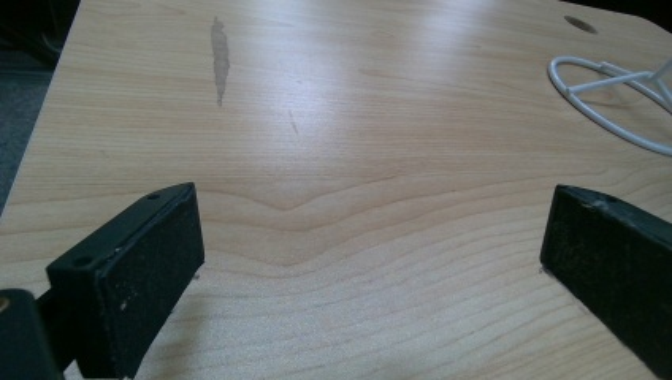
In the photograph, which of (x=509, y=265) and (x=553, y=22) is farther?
(x=553, y=22)

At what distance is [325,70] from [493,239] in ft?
0.452

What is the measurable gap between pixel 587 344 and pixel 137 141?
19.7 centimetres

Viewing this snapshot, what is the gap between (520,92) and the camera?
0.267 meters

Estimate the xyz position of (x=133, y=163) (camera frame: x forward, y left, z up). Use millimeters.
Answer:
(135, 80, 10)

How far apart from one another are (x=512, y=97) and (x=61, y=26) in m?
1.238

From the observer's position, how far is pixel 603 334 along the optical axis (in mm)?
137

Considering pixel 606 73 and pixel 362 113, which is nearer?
pixel 362 113

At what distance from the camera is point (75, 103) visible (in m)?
0.146

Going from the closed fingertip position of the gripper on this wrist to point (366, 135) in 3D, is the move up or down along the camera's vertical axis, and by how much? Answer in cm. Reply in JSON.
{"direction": "up", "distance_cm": 3.1}

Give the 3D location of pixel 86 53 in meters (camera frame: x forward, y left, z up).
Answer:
(0.169, 0.124, 0.068)

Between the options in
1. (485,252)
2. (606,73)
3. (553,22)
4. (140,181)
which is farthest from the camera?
(553,22)

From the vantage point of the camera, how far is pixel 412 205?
0.518 ft

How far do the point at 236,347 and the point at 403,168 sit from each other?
11.1 cm

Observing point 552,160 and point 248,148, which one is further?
point 552,160

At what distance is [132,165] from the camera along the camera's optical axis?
134 millimetres

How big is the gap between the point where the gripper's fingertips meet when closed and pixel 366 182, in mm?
49

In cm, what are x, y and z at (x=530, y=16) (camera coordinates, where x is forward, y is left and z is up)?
(41.7, -23.7, 21.3)

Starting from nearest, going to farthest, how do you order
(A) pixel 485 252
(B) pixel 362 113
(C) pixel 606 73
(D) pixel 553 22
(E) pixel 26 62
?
(A) pixel 485 252, (B) pixel 362 113, (C) pixel 606 73, (D) pixel 553 22, (E) pixel 26 62

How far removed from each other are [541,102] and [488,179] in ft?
0.420

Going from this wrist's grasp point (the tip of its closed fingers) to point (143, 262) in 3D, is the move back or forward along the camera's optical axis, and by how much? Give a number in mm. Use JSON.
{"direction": "back", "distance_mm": 45}

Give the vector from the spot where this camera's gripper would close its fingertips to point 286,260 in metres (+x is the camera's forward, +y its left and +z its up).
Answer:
(0.013, 0.028, -0.023)

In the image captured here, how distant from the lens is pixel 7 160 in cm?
79.8

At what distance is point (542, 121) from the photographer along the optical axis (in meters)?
0.245

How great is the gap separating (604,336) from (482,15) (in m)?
0.345

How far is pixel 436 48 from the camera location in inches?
11.05

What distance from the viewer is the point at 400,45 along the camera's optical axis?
0.873 ft
